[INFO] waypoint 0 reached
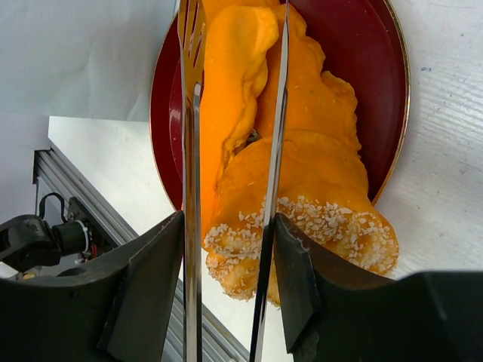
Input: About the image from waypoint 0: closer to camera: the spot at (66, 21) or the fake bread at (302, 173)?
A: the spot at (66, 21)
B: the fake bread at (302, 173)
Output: B: the fake bread at (302, 173)
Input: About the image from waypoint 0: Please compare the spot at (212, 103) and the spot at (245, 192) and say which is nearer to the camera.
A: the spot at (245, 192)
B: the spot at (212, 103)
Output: A: the spot at (245, 192)
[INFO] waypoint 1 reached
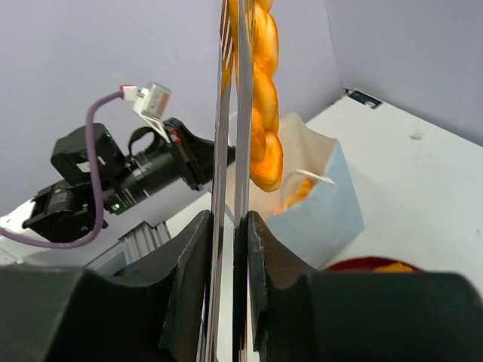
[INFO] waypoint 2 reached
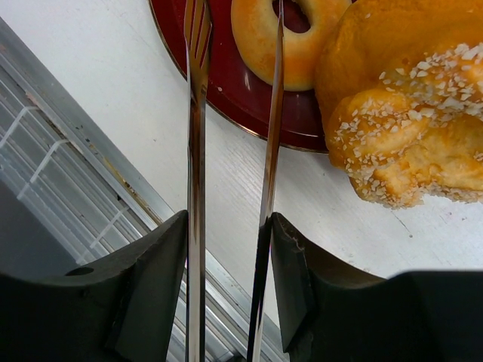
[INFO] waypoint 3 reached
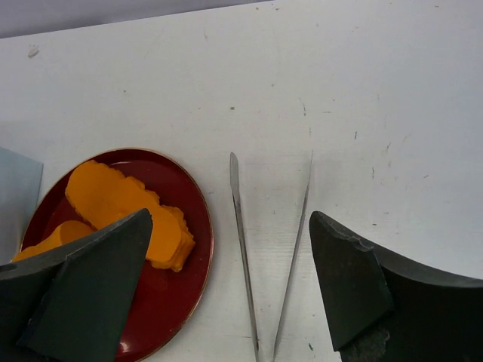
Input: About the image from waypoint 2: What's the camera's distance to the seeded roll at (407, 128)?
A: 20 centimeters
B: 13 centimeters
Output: B: 13 centimeters
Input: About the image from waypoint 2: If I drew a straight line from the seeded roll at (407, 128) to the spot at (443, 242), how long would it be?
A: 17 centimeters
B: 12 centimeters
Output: A: 17 centimeters
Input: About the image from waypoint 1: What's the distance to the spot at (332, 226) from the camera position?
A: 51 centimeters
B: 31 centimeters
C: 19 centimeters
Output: A: 51 centimeters
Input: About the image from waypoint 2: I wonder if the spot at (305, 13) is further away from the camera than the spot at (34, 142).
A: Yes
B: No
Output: B: No
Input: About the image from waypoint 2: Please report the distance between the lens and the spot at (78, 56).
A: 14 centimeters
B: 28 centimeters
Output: B: 28 centimeters
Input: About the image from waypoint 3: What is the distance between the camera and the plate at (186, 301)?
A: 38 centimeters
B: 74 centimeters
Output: A: 38 centimeters
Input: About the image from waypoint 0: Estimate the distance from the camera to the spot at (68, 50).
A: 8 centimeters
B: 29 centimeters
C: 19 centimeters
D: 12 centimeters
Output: B: 29 centimeters
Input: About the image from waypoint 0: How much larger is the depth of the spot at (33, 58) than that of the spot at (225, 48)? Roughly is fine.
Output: 4 centimeters
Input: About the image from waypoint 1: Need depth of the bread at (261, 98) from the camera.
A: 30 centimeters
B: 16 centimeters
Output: B: 16 centimeters
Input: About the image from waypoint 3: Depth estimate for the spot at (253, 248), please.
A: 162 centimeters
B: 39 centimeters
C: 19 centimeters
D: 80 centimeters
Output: B: 39 centimeters
